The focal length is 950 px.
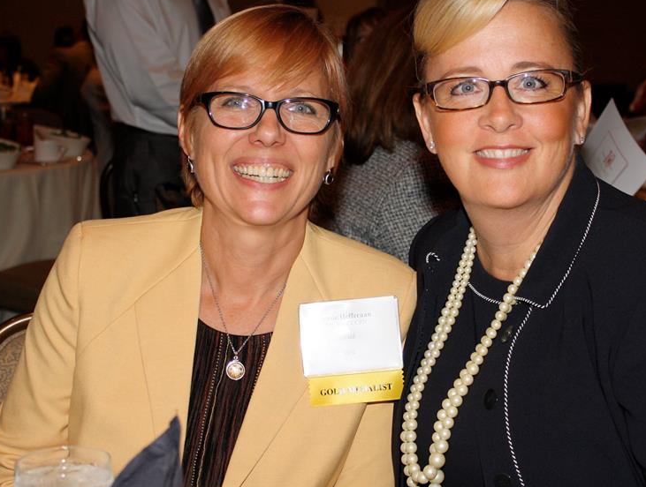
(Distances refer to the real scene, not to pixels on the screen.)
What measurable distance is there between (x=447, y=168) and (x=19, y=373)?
0.96 metres

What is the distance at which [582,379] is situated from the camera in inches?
64.1

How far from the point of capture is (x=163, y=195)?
3622 mm

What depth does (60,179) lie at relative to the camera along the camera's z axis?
5069 mm

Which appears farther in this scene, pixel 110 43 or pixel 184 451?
pixel 110 43

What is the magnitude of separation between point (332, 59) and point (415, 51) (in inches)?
7.8

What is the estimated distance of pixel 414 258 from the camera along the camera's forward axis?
2196mm

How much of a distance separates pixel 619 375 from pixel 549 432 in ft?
0.59

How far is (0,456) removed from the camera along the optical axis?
1.87 m

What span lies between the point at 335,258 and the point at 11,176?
3158 millimetres

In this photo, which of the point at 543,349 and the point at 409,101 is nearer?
the point at 543,349

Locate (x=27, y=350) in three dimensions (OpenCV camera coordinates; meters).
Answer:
(-0.60, 0.22, 1.94)

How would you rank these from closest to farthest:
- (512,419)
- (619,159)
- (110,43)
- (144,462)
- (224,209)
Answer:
(144,462) < (512,419) < (224,209) < (619,159) < (110,43)

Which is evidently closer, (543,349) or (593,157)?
(543,349)

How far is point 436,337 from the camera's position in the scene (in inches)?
75.4

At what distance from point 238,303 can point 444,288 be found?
0.44 metres

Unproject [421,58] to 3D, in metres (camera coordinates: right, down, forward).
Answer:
(0.20, -0.37, 1.89)

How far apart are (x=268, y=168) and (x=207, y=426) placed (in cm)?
54

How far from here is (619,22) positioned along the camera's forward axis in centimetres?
1242

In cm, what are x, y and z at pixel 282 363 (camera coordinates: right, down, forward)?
(-8, 24, 189)

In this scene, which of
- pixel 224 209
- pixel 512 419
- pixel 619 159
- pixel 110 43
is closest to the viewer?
pixel 512 419

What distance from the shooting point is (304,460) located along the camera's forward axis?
1.83m

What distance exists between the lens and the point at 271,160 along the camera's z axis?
195 cm
